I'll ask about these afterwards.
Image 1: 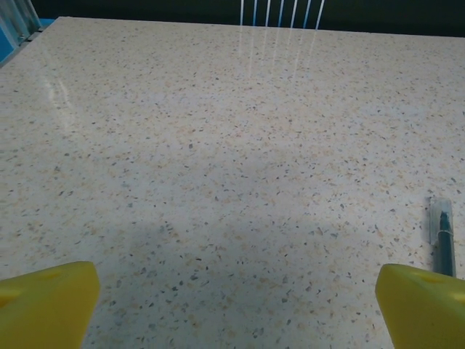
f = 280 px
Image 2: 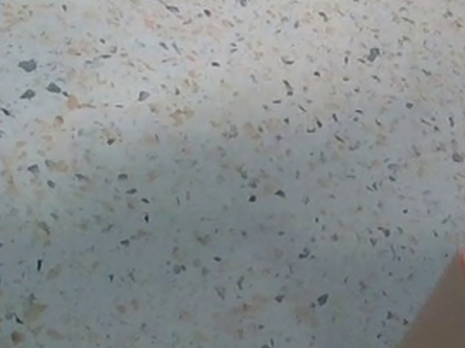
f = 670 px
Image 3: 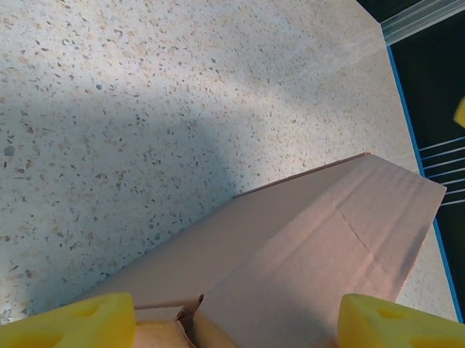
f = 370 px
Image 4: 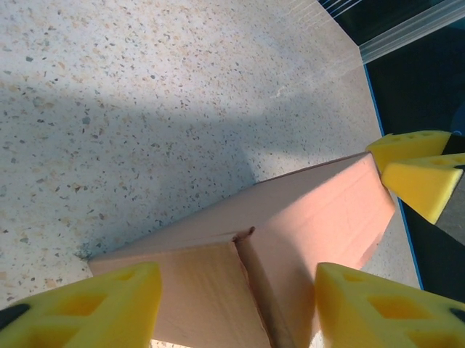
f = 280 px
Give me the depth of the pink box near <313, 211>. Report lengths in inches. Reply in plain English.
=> Around 4.3 in.
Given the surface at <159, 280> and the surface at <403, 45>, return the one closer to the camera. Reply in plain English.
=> Should be the surface at <159, 280>.
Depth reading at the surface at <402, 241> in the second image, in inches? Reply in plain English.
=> Somewhere near 7.3 in.
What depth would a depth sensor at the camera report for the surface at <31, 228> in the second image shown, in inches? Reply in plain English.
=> About 6.1 in.
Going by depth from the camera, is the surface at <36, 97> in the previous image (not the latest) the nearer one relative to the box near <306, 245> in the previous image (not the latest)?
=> No.
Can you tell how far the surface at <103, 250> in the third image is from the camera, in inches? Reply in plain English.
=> About 7.1 in from the camera.
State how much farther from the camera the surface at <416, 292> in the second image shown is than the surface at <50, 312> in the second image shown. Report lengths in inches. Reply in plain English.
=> 1.2 in, approximately.
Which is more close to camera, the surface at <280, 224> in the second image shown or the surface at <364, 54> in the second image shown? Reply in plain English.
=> The surface at <280, 224> in the second image shown is the nearer one.
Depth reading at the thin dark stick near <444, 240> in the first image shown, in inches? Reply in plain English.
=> 7.2 in or so.
